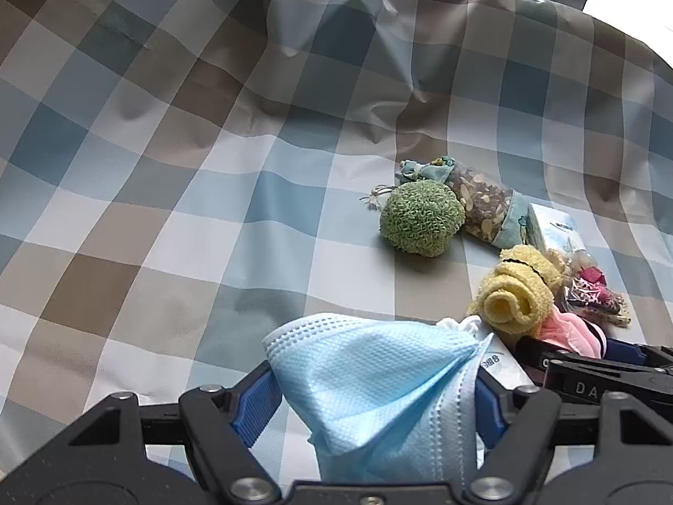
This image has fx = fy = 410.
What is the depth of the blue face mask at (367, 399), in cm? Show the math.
Physical size ≈ 6.0 cm
Opposite edges: (284, 395), (473, 406)
Apparent size = √((473 − 284)² + (406 − 395)²) = 189 px
Depth = focal length × physical size ÷ apparent size = 410 × 6.0 ÷ 189 = 13.0 cm
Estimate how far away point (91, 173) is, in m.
0.302
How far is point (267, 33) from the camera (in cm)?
38.2
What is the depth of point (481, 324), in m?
0.262
